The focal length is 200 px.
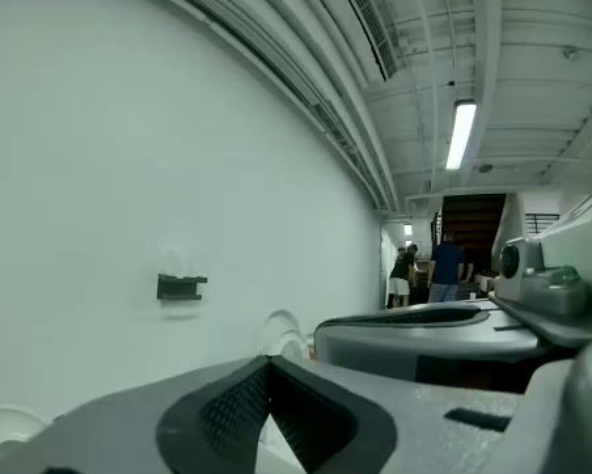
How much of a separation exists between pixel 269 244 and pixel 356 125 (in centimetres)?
166.9

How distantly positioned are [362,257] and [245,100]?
8.782 ft

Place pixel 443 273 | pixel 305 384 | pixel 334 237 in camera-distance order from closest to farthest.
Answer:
pixel 305 384 → pixel 334 237 → pixel 443 273

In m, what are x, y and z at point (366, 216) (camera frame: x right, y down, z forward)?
(1.223, -0.364, 3.451)

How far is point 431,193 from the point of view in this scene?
329.1cm

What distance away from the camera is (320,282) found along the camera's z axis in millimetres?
1776

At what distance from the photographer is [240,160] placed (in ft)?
3.453

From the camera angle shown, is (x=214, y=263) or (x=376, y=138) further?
(x=376, y=138)

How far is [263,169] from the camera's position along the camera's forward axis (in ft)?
4.006

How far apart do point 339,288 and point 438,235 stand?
12.512 feet

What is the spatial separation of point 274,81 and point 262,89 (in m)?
0.102

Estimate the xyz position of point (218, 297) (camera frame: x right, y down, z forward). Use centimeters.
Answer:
(-36.5, 28.6, 85.2)

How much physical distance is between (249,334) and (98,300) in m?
0.771

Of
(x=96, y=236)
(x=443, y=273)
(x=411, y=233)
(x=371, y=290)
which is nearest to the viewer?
(x=96, y=236)

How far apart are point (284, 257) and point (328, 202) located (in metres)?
0.955

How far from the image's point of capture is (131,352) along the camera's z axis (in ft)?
1.590

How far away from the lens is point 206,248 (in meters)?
0.825

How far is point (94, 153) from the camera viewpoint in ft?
1.483

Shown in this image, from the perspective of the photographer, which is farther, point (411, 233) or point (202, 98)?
point (411, 233)

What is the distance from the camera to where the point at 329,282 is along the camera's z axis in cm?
195.9

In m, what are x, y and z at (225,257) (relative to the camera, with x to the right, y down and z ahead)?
(-0.340, 0.096, 0.917)

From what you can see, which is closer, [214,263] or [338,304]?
[214,263]

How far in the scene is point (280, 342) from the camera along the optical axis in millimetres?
806
